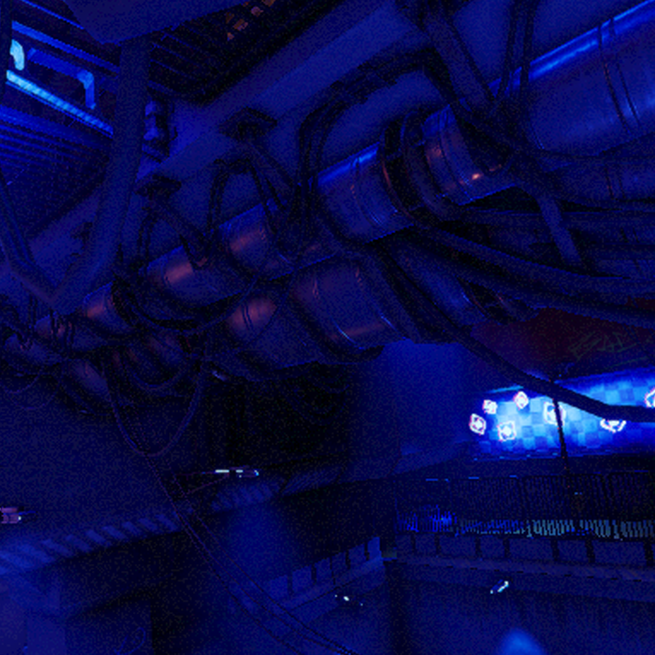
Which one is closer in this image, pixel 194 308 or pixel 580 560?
pixel 194 308

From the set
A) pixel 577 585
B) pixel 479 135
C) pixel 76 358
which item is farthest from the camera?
pixel 577 585

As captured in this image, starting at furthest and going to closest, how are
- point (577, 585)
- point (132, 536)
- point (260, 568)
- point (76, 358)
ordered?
point (260, 568), point (577, 585), point (132, 536), point (76, 358)

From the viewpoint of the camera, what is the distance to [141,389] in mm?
9561

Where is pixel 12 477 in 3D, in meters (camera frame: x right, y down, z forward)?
(-6.12, 2.97, 11.08)

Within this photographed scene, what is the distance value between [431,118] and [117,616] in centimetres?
1320

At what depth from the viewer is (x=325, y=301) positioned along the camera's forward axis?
690 cm

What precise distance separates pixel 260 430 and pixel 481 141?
1349 cm

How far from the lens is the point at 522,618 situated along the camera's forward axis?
51.9 feet

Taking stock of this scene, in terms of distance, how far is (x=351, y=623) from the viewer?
56.4 ft

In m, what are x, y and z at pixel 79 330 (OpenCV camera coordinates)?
(-4.01, 0.07, 9.24)

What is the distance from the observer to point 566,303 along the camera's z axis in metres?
4.69

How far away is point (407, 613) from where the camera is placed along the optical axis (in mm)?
18550

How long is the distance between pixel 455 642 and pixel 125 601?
1049 centimetres

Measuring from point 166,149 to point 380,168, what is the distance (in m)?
2.13

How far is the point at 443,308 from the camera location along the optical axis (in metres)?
6.09

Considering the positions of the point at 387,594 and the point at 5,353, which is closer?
the point at 5,353

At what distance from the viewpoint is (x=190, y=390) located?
9734 mm

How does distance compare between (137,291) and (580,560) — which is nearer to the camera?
(137,291)

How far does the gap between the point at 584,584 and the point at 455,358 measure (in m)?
11.7

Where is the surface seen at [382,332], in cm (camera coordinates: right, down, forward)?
(71, 7, 682)

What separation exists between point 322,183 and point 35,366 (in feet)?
26.3

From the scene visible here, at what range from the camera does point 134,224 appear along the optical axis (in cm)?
717
